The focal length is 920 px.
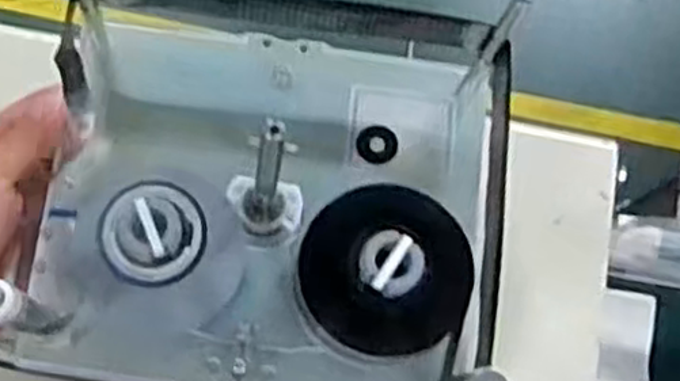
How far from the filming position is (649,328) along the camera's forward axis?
2.316 ft

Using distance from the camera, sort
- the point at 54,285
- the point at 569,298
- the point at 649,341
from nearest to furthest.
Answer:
the point at 54,285 → the point at 569,298 → the point at 649,341

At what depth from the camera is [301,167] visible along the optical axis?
45.1 cm

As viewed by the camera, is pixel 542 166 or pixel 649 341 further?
pixel 649 341

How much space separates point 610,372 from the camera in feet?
2.380

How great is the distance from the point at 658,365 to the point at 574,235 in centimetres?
22.3

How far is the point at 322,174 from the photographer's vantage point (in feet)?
1.476

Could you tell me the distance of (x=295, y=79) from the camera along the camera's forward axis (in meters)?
0.470

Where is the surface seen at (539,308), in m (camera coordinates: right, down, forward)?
(0.110, 0.066, 0.522)

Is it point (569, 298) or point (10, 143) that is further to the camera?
point (569, 298)

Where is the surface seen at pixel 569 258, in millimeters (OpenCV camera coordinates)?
(128, 38, 528)

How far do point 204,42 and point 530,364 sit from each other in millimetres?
250

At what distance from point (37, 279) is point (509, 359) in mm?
262

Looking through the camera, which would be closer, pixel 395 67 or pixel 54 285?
pixel 54 285

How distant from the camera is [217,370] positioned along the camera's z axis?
1.411 ft

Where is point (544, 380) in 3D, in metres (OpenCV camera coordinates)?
(0.111, 0.104, 0.515)

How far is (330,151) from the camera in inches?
18.05

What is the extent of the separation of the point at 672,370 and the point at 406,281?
416 millimetres

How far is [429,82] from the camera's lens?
0.476 meters

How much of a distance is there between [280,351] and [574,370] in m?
0.181

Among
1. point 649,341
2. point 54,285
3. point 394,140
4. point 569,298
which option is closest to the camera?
point 54,285

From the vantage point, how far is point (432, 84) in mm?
476

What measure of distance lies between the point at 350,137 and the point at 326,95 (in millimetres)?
26
